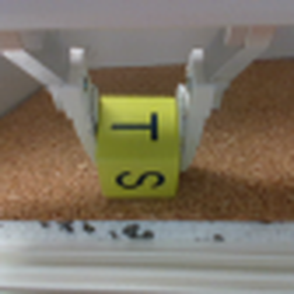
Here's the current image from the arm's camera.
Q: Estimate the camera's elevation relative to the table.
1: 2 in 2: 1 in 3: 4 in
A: 3
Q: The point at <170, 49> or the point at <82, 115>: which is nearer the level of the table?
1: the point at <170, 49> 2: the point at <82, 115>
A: 1
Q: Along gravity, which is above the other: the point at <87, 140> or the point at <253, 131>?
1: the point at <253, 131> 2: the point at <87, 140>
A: 2
